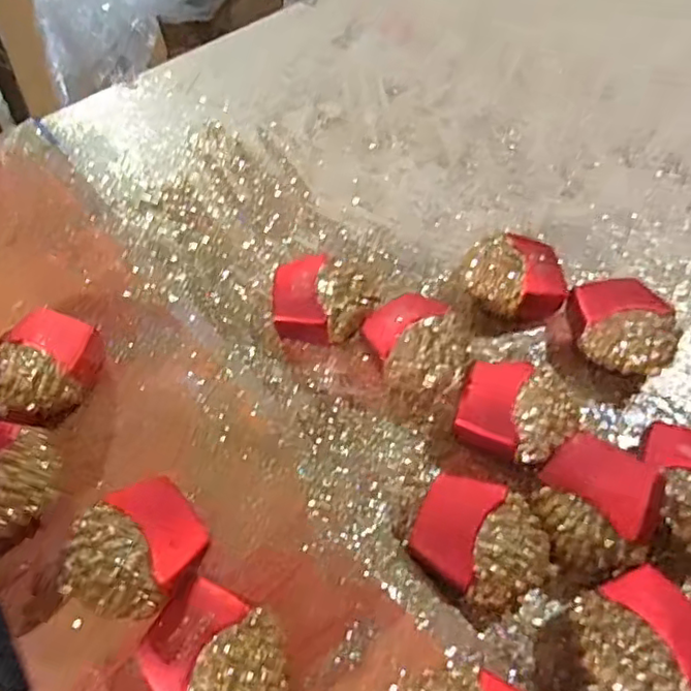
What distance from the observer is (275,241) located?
1.928 ft

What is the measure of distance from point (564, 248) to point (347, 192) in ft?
0.704

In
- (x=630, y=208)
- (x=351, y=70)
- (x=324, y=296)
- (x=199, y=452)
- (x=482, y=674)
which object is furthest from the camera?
(x=351, y=70)

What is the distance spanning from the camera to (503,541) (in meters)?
0.418

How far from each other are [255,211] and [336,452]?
25.8cm

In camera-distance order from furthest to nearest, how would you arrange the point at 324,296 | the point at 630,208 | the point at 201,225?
the point at 630,208
the point at 201,225
the point at 324,296

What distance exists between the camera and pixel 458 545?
426 millimetres

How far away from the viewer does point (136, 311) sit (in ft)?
1.697

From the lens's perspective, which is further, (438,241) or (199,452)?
(438,241)

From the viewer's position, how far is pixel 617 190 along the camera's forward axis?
0.655 metres

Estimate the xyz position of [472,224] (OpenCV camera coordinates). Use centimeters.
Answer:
(12.0, -11.7, 62.0)

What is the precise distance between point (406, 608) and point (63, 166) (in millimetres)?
503

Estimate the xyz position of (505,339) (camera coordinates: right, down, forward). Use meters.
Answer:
(0.130, -0.007, 0.543)

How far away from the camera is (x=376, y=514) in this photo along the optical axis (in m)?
0.450

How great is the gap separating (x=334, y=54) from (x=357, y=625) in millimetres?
637

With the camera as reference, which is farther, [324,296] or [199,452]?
[324,296]

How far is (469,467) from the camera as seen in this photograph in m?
0.492

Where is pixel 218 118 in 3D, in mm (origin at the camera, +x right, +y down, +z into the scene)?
(-140, -251, 675)

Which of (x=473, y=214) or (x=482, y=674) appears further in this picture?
(x=473, y=214)

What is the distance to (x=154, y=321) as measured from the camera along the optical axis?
1.670 feet

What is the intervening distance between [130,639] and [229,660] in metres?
0.086

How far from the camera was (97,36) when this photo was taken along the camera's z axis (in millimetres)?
1042

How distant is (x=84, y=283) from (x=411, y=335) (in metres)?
0.281
